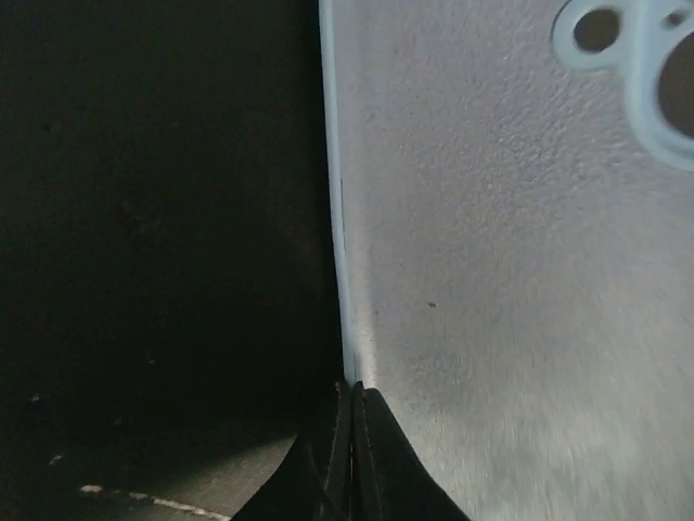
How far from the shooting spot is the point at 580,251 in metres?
0.11

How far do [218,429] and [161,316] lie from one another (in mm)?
27

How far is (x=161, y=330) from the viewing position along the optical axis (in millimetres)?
77

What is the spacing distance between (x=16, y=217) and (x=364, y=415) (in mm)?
64

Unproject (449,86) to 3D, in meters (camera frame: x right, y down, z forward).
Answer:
(0.023, -0.040, 0.096)

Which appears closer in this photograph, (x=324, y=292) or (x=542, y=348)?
(x=324, y=292)

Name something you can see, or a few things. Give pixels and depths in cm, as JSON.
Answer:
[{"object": "case", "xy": [510, 271], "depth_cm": 10.8}]

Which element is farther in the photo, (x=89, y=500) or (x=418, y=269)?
(x=418, y=269)

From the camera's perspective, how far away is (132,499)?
80 millimetres

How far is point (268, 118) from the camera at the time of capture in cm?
7.9

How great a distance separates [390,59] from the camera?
0.299 ft

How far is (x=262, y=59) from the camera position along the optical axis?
7.7cm

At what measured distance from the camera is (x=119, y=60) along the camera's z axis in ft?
0.22

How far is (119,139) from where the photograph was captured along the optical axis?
6.8 cm

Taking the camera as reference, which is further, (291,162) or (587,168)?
(587,168)

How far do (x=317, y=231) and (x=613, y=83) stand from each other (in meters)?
0.08

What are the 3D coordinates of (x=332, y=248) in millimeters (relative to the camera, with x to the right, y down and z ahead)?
(-3, -3, 92)
